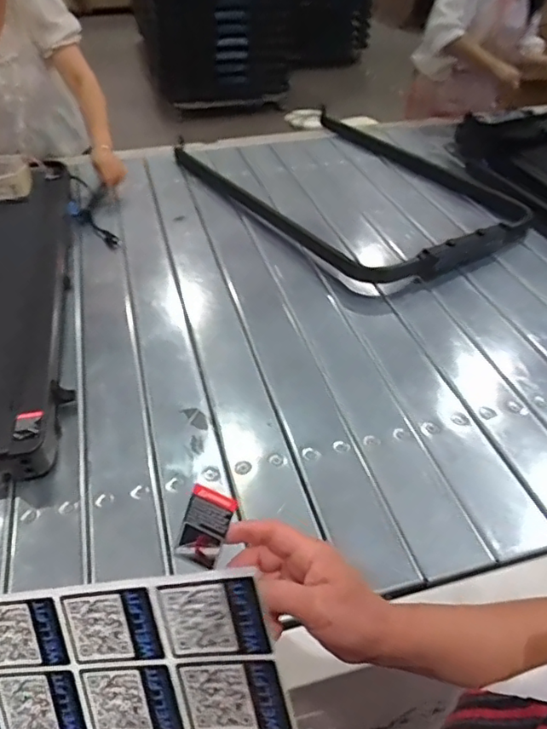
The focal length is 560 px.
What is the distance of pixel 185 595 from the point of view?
244mm

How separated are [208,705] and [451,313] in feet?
3.238

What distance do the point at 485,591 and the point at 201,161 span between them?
145.9 centimetres

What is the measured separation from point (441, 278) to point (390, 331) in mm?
214

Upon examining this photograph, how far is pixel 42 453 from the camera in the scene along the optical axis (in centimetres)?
82.4

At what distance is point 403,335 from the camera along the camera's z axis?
3.555 ft

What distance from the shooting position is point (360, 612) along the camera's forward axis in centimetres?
37.2

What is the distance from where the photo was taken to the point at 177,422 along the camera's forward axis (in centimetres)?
89.8

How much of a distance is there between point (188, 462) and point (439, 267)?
2.311 ft

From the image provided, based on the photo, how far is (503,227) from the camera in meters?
1.323

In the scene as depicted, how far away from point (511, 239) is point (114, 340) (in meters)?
0.984

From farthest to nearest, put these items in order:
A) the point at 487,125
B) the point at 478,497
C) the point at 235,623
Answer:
the point at 487,125
the point at 478,497
the point at 235,623

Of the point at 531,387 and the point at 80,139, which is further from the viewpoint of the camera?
the point at 80,139

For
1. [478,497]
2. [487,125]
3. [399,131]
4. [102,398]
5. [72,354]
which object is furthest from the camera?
[399,131]

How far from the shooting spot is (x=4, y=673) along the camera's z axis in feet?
0.920

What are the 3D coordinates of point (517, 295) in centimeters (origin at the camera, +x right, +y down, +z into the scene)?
(51.7, -14.5, 118.3)

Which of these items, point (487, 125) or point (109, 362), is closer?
point (109, 362)

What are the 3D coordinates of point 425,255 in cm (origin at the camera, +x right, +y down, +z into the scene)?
(32.6, -23.3, 119.7)

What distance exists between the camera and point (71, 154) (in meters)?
1.834

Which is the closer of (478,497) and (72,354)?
(478,497)

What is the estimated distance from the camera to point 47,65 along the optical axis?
1639mm

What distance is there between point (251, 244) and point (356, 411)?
0.604 metres

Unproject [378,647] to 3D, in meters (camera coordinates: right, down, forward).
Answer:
(0.071, 0.190, 0.375)
